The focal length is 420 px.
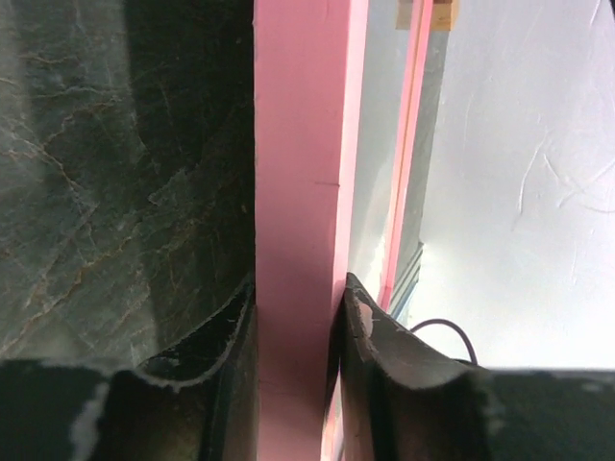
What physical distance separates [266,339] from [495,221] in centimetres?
60.6

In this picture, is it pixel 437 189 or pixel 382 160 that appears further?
pixel 437 189

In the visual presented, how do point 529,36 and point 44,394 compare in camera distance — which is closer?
point 44,394

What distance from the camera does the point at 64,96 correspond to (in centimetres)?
11.4

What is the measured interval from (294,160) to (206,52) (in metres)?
0.084

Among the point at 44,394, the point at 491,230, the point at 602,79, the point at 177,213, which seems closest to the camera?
the point at 44,394

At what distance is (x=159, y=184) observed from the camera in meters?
0.151

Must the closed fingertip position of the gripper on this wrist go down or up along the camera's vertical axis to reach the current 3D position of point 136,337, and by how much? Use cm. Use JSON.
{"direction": "down", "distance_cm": 2.2}

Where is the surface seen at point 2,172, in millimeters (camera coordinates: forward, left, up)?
(104, 77, 15)

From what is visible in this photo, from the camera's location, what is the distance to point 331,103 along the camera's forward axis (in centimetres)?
9.6

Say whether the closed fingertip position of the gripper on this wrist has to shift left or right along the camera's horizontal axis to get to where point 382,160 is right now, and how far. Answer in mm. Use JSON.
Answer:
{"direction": "right", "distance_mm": 65}

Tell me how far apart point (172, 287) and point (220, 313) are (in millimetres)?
68

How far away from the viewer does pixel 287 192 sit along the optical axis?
10.4 centimetres

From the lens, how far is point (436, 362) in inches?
2.99

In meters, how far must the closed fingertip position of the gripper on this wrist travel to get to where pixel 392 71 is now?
0.239

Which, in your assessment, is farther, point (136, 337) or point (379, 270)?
point (379, 270)

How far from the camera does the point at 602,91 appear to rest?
52.2 centimetres

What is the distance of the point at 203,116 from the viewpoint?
16.5cm

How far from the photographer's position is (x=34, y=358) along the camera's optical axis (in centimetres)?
12.1

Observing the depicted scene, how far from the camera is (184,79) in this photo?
151 mm

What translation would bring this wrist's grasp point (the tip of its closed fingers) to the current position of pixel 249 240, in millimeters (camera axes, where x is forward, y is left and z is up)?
(65, 28, 14)

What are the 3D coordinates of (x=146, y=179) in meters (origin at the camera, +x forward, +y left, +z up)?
(0.145, 0.056, 0.018)

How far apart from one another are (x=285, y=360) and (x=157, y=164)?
83 millimetres

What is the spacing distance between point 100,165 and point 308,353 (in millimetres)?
85

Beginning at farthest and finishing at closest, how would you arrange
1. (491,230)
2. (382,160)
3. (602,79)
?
1. (491,230)
2. (602,79)
3. (382,160)

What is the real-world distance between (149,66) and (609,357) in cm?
75.9

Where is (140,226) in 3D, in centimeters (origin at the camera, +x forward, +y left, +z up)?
(14.8, 6.0, 0.2)
